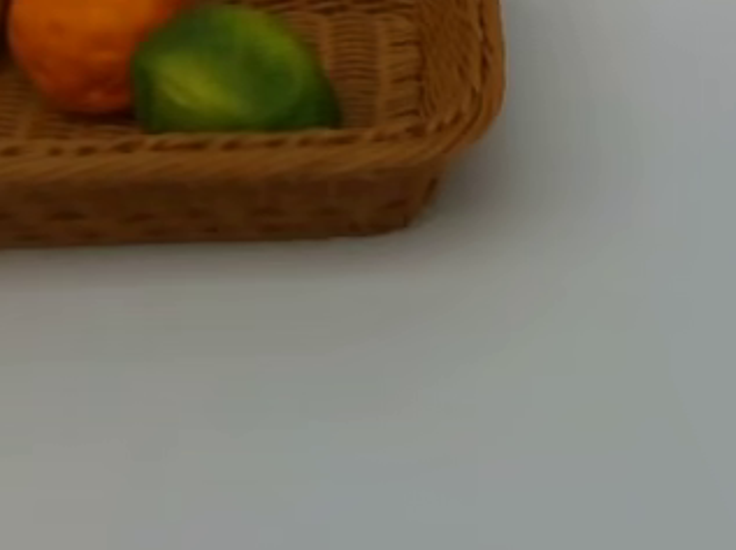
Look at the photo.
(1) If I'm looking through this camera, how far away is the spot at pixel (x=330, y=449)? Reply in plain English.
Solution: It's roughly 47.5 cm from the lens.
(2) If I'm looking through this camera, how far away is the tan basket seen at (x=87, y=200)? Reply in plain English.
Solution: It's roughly 52.0 cm from the lens.
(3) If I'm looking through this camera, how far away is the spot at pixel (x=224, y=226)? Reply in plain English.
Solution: It's roughly 54.0 cm from the lens.
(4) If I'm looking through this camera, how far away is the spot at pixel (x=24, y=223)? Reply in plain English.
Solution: It's roughly 53.7 cm from the lens.
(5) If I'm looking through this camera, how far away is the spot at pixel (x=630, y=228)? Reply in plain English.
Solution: It's roughly 54.0 cm from the lens.
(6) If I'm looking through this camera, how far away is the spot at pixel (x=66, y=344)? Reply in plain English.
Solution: It's roughly 52.3 cm from the lens.
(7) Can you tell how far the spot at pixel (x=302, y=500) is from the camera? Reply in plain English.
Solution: About 46.1 cm from the camera.
